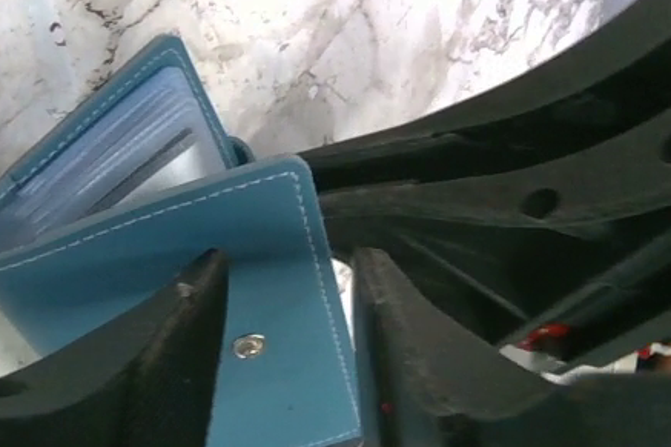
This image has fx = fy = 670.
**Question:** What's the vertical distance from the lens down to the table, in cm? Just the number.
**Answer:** 13.6

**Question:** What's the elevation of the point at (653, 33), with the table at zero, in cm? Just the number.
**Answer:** 11.4

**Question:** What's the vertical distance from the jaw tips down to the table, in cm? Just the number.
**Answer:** 5.9

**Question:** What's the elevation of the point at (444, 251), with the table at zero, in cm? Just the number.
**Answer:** 7.5

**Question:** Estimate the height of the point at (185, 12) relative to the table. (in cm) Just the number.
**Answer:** 0.0

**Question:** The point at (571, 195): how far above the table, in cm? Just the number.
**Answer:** 10.8

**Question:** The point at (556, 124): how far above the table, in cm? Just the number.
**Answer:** 9.6

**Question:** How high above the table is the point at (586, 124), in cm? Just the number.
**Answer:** 10.3

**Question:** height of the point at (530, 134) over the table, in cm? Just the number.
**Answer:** 9.0

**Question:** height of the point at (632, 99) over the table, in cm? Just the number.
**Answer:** 11.3

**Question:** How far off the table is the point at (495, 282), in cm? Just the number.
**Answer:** 8.9

